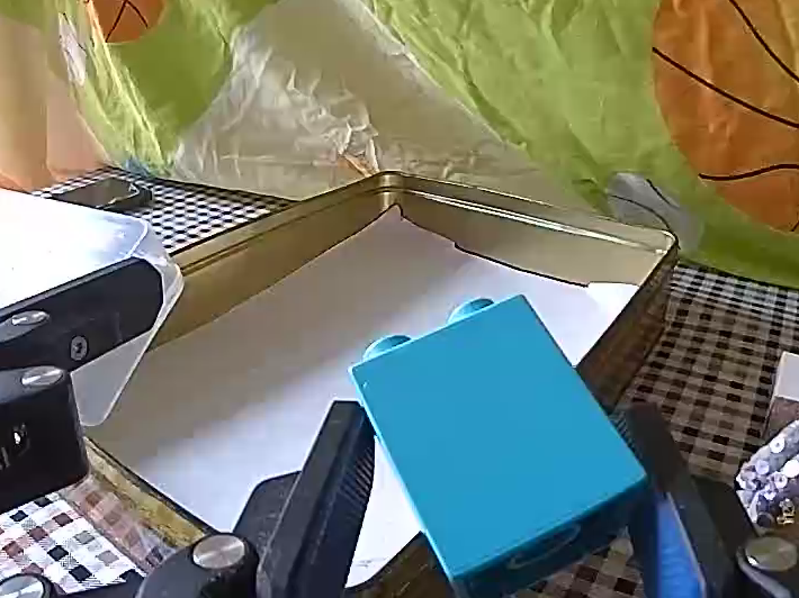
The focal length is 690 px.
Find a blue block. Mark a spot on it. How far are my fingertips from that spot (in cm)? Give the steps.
Where the fingertips would meet: pixel (495, 430), depth ≈ 12.9 cm
Blue block: pixel (515, 469), depth ≈ 9.4 cm
Ahead = object depth − fingertip depth = 9.4 − 12.9 = -3.5 cm
Right of the fingertips ≈ 0.3 cm
Down from the fingertips ≈ -0.4 cm
Straight-line distance = √(ahead² + right² + down²) = √((-3.5)² + 0.3² + (-0.4)²) = 3.5 cm
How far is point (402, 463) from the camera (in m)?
0.095
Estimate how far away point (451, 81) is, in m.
0.445
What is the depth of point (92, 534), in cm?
20.1
